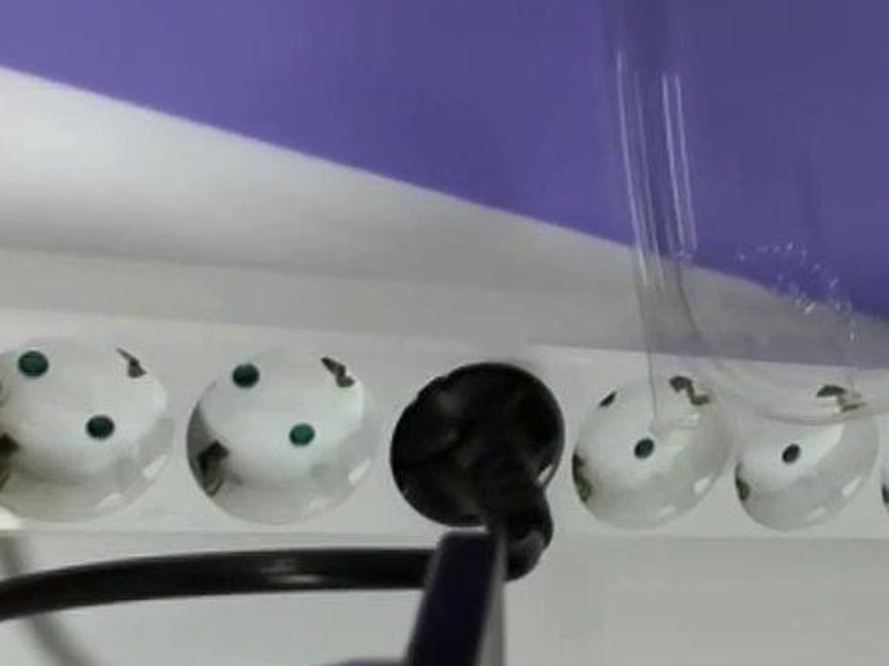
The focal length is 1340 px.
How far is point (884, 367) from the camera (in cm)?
33.4
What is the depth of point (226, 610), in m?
0.337
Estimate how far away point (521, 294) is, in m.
0.322
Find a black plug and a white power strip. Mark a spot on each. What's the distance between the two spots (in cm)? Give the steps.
Black plug: pixel (477, 435), depth ≈ 28.5 cm
White power strip: pixel (120, 362), depth ≈ 27.2 cm
Offset across the image ≈ 7.2 cm
Depth offset = 28.5 - 27.2 = 1.3 cm
Total distance = √(offset across the image² + depth offset²) = √(7.2² + 1.3²) = 7.3 cm
